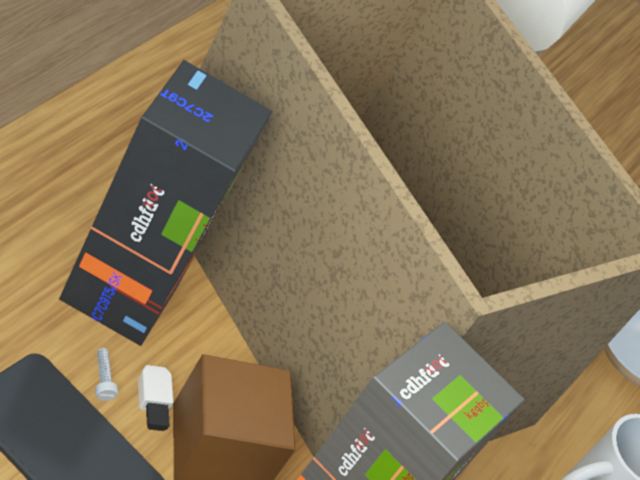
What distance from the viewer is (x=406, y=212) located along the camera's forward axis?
0.969 meters

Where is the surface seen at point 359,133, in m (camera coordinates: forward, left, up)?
(0.996, -0.026, 0.069)

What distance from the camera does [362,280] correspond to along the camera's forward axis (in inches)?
40.03

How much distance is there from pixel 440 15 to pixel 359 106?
0.119 m

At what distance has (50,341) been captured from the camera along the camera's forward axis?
1.072 m

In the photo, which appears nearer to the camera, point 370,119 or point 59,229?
point 59,229

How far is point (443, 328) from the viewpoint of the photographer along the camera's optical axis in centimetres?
92.9

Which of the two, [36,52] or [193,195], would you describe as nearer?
[193,195]

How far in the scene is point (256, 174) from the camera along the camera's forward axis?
109.0cm

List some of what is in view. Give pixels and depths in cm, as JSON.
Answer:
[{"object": "plug", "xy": [155, 396], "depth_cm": 106.1}, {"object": "block", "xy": [233, 421], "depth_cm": 100.9}]

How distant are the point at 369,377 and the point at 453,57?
288mm

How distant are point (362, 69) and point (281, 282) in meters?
0.220

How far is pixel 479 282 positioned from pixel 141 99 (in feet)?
1.030

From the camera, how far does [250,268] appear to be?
3.668ft

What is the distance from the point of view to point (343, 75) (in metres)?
1.214

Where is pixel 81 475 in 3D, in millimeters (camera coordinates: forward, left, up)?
(1004, 156, -154)

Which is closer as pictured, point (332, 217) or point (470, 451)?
point (470, 451)

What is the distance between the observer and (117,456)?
102.4 cm
